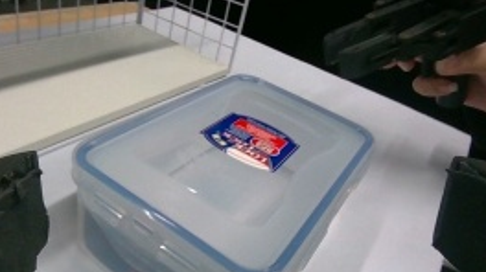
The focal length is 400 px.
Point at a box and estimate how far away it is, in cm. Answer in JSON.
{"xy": [218, 179], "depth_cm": 21.1}
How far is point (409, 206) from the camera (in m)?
0.35
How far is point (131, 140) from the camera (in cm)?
22.4
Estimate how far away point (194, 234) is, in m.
0.18
